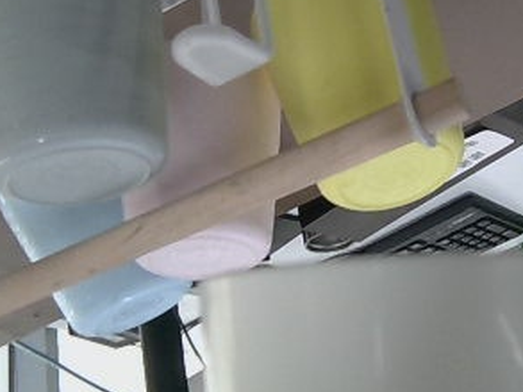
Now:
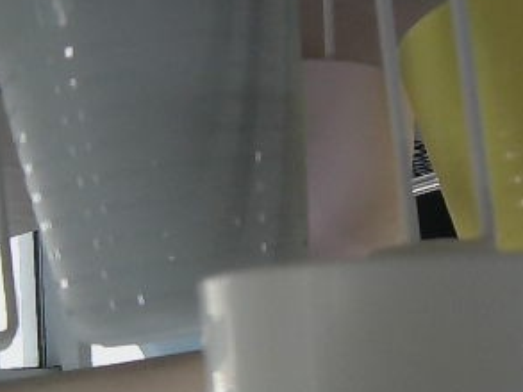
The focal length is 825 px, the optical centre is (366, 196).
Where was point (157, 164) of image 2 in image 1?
[40, 34]
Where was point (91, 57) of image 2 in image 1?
out of view
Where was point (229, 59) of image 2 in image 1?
out of view
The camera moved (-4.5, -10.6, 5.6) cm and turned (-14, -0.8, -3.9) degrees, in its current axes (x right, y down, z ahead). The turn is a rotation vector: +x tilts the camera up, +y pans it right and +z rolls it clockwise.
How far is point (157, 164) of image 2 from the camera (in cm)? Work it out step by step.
Same point in image 1: (40, 34)
Lens distortion: small
Without the rotation = (40, 34) rotated by (14, 0.8, 3.9) degrees = (46, -213)
Disparity in y = -213 - 164 = -377 px
Pixels from centre = -213 - 196 = -409 px
Depth = (focal length × move down - pixels from centre × move ahead) / disparity = (825 × (-10.6) - (-409) × 5.6) / (-377) = (-8745 - (-2290.4)) / (-377) = -6454.6 / (-377) = 17.1 cm
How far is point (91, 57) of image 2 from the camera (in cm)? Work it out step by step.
Same point in image 1: out of view, so can't triangulate
Estimated depth ≈ 17.0 cm
